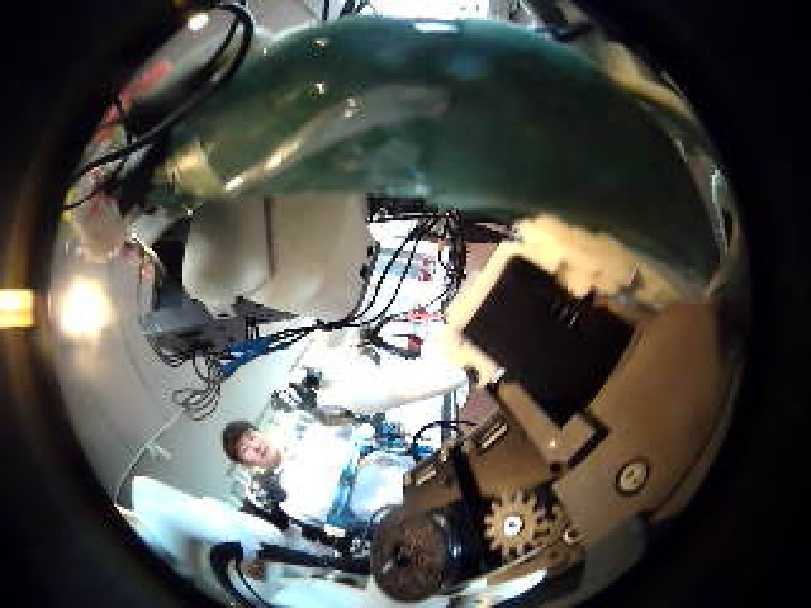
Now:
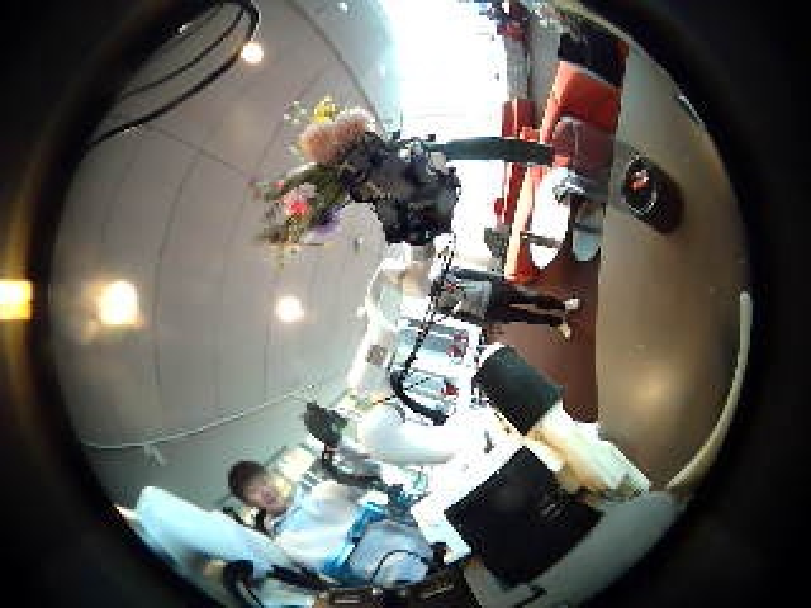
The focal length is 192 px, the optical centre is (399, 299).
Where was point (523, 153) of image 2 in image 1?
moved
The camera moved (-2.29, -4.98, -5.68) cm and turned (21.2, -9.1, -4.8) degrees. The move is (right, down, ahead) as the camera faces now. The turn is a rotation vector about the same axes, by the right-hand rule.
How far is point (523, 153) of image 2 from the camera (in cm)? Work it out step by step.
Match in image 1: it moved, so can't triangulate
Estimated depth ≈ 20.6 cm
